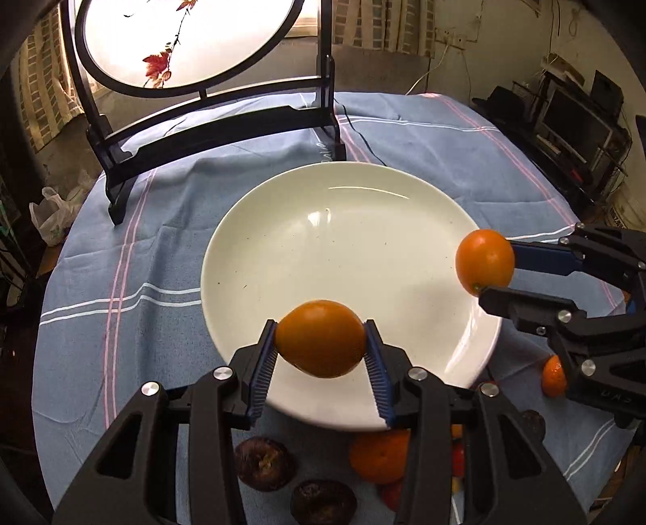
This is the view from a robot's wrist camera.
Query: From where the camera sits, does the point at [348, 73] lie nearer than the point at [405, 303]? Return a boolean.
Result: False
Query: What's nearer the camera in this picture, the point at [338, 119] or the point at [232, 383]?
Result: The point at [232, 383].
Query: What depth does the camera see the point at [219, 302] at? No need to be exact.
Result: 18 cm.
Query: Does the camera see the point at [162, 286] at a greater distance than the point at [150, 329]? Return a boolean.
Result: True
Query: Calculate the distance from the point at [348, 73] to the point at [162, 286]. No need to be exact.
Result: 105 cm.
